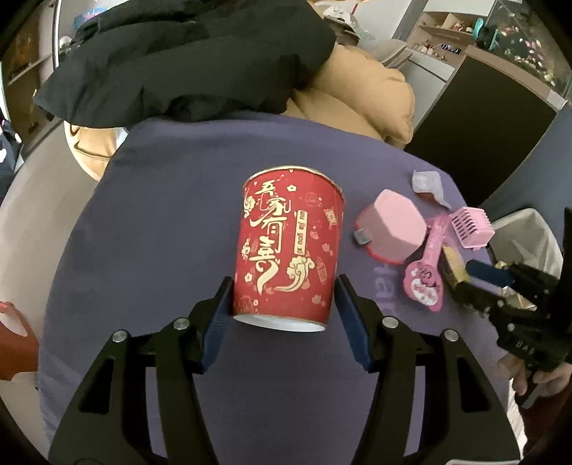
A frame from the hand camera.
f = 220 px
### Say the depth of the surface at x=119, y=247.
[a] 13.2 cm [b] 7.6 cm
a

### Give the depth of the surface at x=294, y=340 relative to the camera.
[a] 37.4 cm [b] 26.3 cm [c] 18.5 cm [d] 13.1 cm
d

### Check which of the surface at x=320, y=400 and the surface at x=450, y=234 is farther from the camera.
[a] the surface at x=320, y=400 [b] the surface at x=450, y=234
b

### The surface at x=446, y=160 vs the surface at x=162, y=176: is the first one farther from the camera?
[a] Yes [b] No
a

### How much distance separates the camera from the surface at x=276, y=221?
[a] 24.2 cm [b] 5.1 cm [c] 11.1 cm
c

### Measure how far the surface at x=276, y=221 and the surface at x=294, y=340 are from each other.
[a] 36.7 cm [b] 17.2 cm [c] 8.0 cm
c

